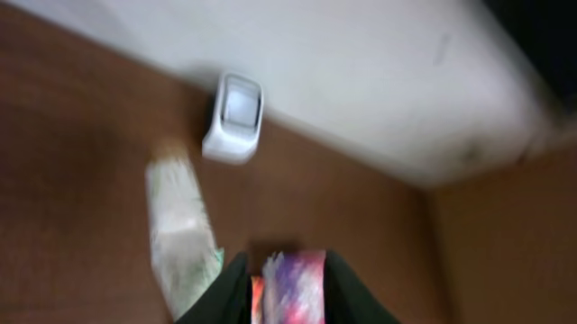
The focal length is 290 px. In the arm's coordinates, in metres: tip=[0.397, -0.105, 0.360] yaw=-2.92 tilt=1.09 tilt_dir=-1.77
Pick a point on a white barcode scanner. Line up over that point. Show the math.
White barcode scanner: pixel (236, 117)
Where the gripper would land: (99, 302)
Gap right in the picture ≈ 0.118 m
Gap up in the picture ≈ 0.293 m
Picture right, in the arm's axes = (cos(yaw), sin(yaw)) = (cos(-2.92), sin(-2.92)) = (-0.976, -0.220)
Picture up, in the arm's axes = (-sin(yaw), cos(yaw)) = (0.220, -0.976)
Move = gap right × picture right + gap up × picture up = 0.118 × (-0.976, -0.220) + 0.293 × (0.220, -0.976) = (-0.051, -0.312) m
Goal = tip + move = (0.397, -0.105) + (-0.051, -0.312) = (0.346, -0.417) m
Distance to move = √((-0.051)² + (-0.312)²) = 0.316 m
Lined up before moving (within 0.02 m)? 0.316 ≥ 0.02, so no
